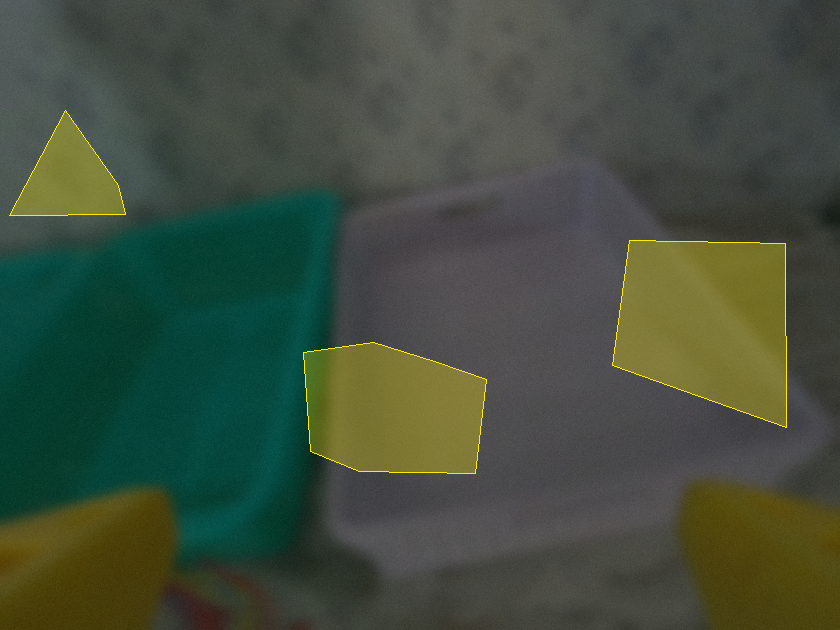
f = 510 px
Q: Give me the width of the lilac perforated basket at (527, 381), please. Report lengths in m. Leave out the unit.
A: 0.256
